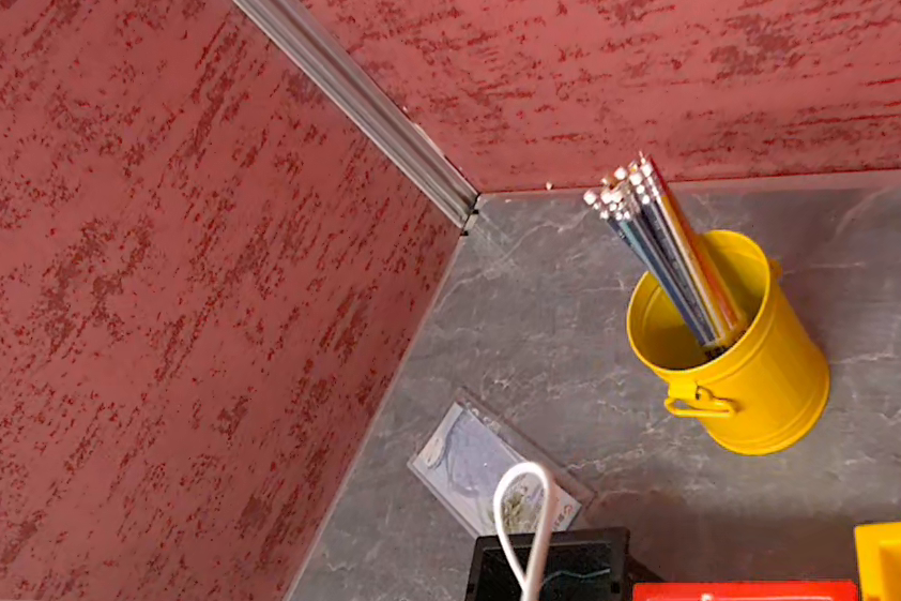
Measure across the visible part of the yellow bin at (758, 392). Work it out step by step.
True size ≈ 8.6 cm
Opposite edges: (667, 385), (794, 313)
Size in the image = sqrt((794 - 667)^2 + (385 - 313)^2) = 146 px
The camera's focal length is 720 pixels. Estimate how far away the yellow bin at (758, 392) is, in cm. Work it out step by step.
Depth = focal length * true size / size in the image = 720 * 8.6 / 146 = 42.4 cm
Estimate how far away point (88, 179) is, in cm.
62.5
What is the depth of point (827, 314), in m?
0.510
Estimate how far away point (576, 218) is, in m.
0.730
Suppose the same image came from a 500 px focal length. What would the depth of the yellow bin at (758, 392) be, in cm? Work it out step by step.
Depth = focal length * true size / size in the image = 500 * 8.6 / 146 = 29.5 cm
